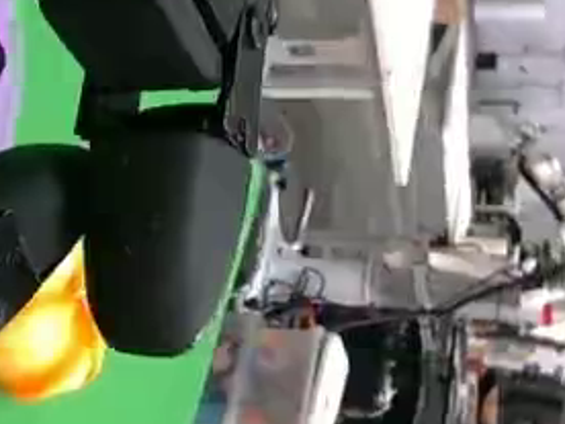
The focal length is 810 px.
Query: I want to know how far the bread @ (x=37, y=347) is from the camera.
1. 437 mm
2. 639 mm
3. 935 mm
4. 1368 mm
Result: 1. 437 mm
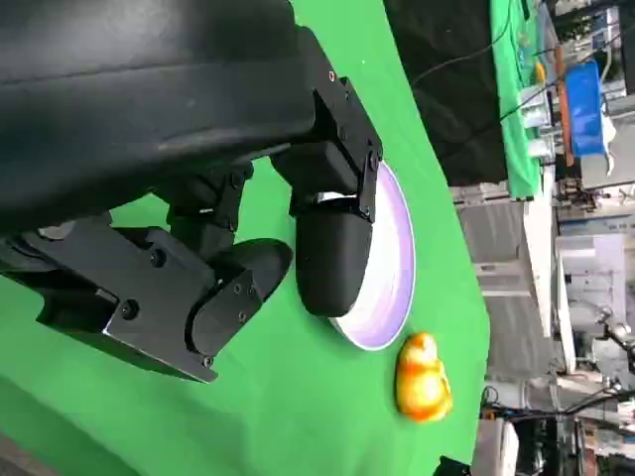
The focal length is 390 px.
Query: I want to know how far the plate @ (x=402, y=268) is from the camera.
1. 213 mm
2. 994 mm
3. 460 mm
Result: 3. 460 mm
